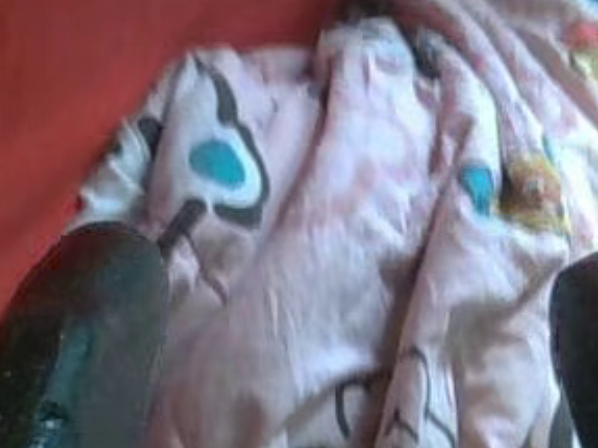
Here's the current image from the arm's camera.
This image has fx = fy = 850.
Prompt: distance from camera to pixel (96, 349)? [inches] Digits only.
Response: 2.8

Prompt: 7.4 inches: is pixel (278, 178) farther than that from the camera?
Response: yes

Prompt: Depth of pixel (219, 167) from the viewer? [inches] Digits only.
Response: 14.6

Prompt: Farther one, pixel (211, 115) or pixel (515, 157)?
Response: pixel (515, 157)

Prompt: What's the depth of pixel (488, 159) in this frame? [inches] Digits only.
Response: 17.7

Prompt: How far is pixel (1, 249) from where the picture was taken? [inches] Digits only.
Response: 9.1

